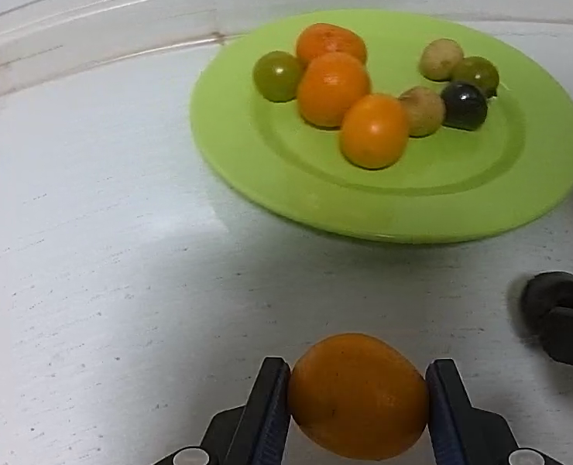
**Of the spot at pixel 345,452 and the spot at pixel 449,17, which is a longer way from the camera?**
The spot at pixel 449,17

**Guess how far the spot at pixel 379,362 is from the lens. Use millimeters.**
105 millimetres

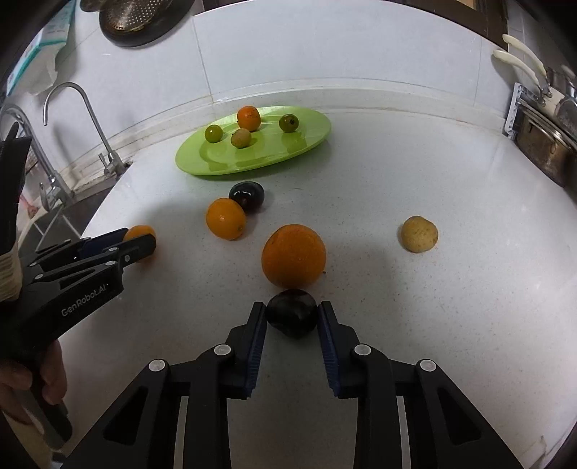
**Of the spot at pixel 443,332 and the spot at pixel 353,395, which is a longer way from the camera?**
The spot at pixel 443,332

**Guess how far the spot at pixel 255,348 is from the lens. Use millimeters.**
81 millimetres

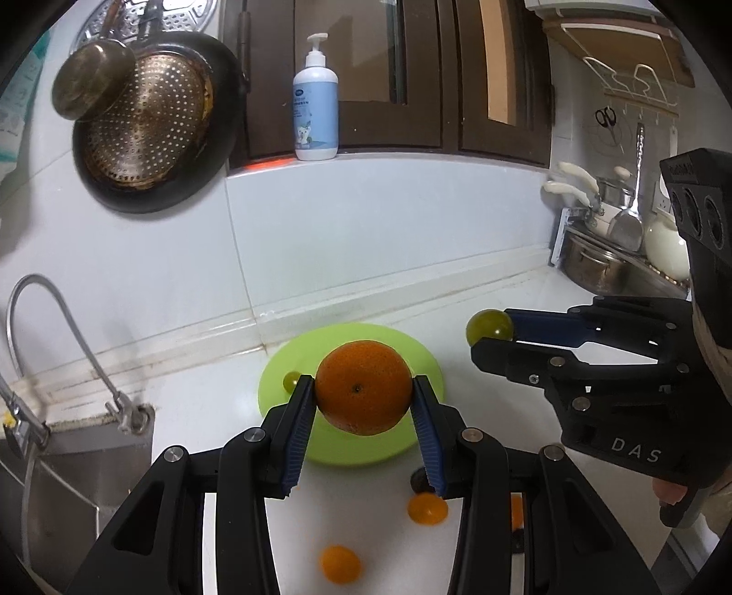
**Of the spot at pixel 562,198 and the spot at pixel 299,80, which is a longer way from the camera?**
The spot at pixel 562,198

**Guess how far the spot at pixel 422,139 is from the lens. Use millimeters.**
419 millimetres

